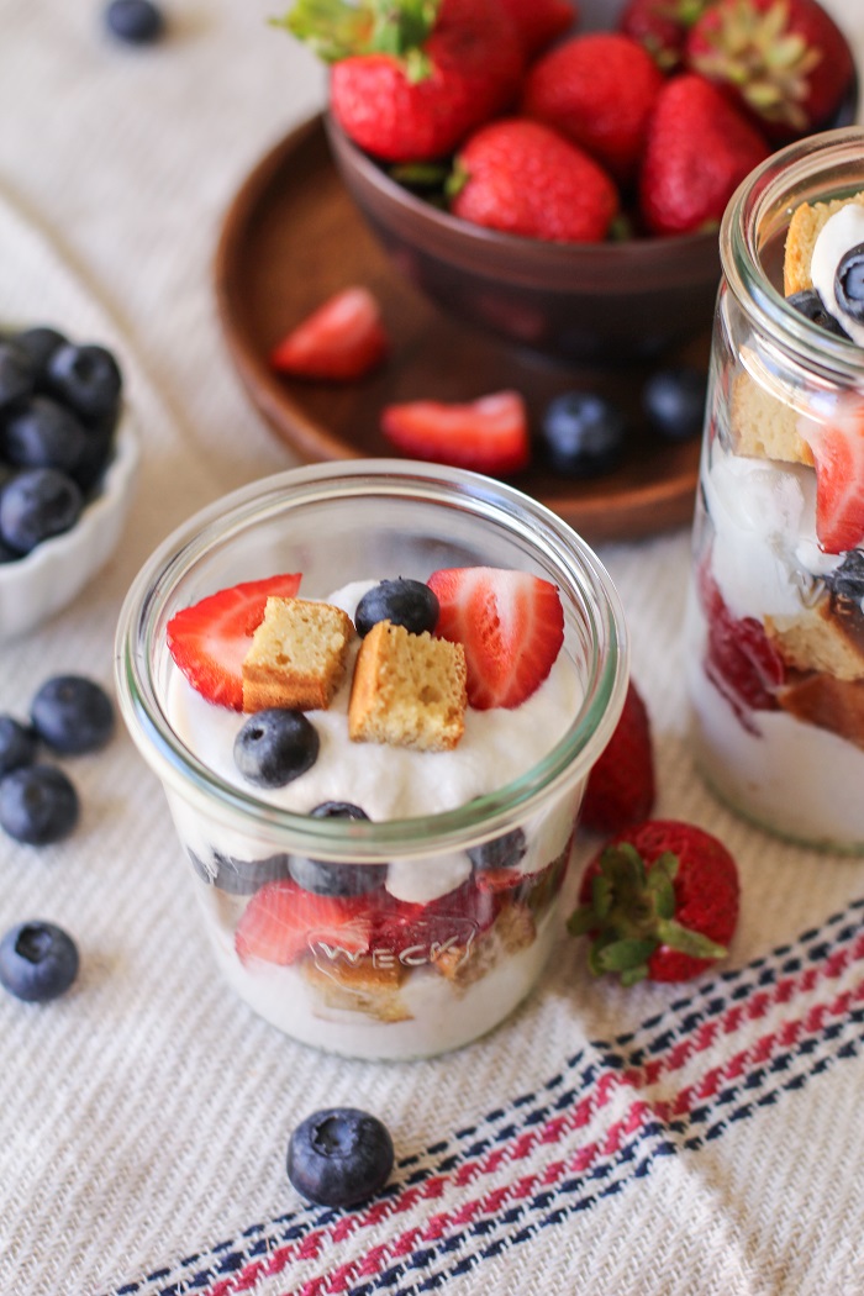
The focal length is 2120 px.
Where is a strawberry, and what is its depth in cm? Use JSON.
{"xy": [531, 184], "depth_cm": 44.8}
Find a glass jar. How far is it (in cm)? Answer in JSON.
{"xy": [412, 870], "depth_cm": 34.8}
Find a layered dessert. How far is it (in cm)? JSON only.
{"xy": [375, 762], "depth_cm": 35.0}
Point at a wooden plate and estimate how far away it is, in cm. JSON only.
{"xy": [425, 358], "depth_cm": 50.1}
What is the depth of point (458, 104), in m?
0.455
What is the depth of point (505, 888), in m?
0.362
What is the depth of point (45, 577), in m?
0.435
